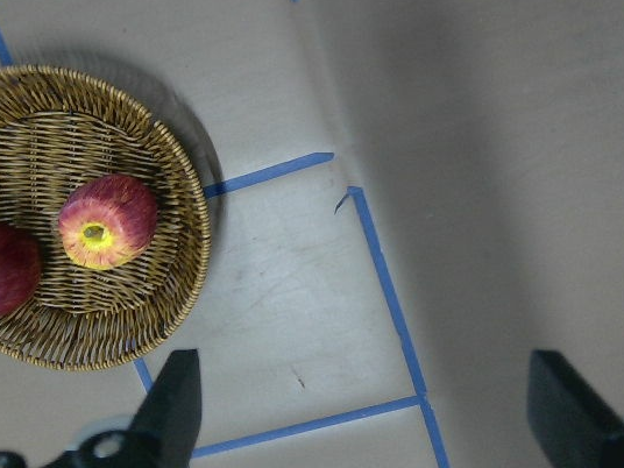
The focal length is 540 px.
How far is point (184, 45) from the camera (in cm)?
41.6
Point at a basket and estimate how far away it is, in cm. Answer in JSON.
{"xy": [23, 133], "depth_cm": 43.8}
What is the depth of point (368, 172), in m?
0.435
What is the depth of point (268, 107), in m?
0.425
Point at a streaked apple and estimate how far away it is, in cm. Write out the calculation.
Position in the image: (110, 217)
Opposite edges: (90, 181), (126, 261)
Apparent size = √((126 − 90)² + (261 − 181)²) = 88 px
Physical size ≈ 6.3 cm
Depth = focal length × physical size ÷ apparent size = 540 × 6.3 ÷ 88 = 38.7 cm
